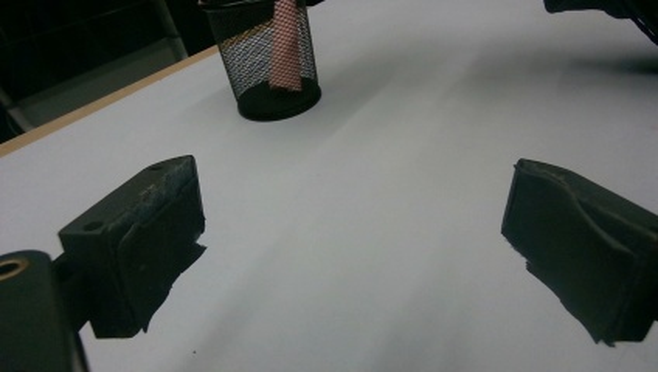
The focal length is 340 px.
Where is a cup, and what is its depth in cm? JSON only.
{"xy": [269, 59], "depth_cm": 27.8}
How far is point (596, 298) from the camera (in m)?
0.07
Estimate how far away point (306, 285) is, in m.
0.17
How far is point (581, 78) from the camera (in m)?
0.29
